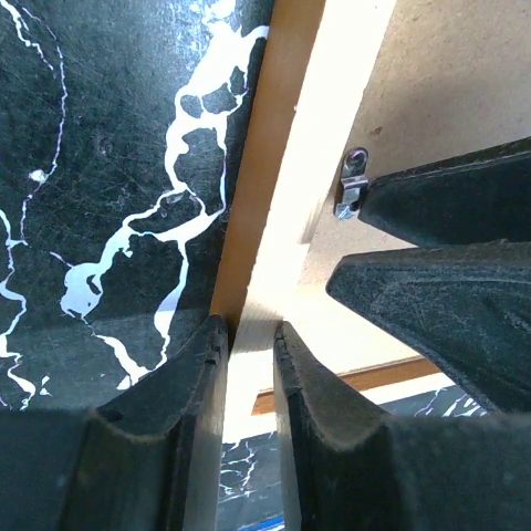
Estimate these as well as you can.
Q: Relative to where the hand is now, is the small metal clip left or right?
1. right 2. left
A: 1. right
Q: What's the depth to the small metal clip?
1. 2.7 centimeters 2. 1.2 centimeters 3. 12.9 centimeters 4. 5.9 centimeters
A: 3. 12.9 centimeters
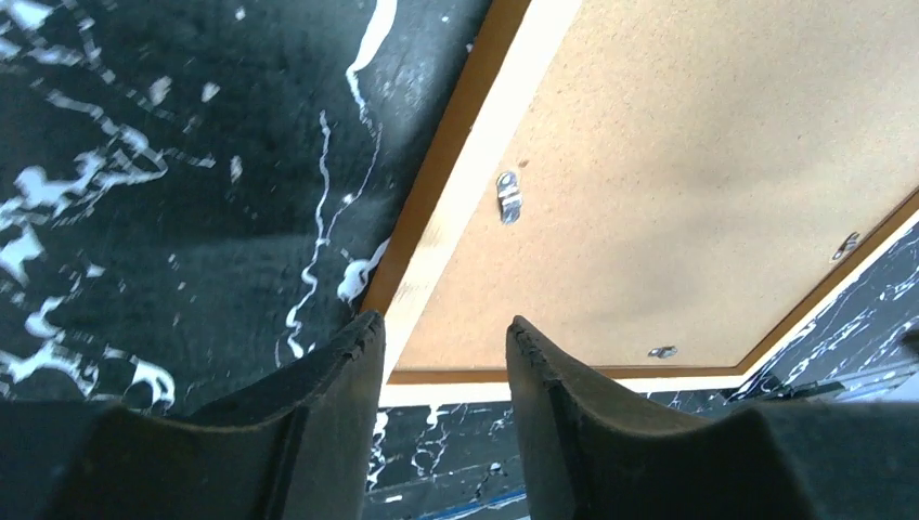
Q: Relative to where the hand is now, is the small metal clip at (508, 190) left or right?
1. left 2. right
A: 2. right
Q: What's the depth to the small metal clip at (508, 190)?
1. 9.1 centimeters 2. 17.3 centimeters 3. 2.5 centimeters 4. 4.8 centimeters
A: 2. 17.3 centimeters
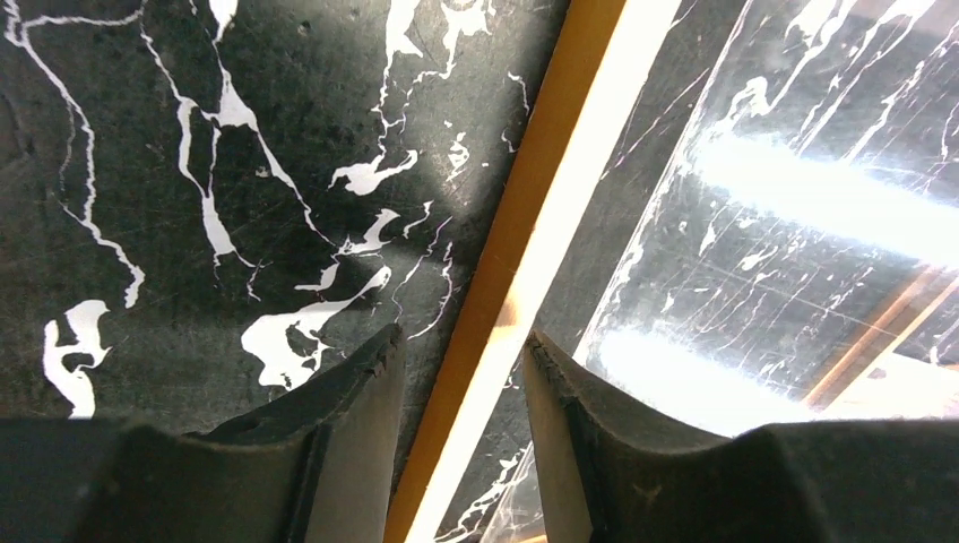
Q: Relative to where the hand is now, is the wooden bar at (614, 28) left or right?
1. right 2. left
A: 1. right
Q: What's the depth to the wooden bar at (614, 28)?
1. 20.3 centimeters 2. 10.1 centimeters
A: 2. 10.1 centimeters
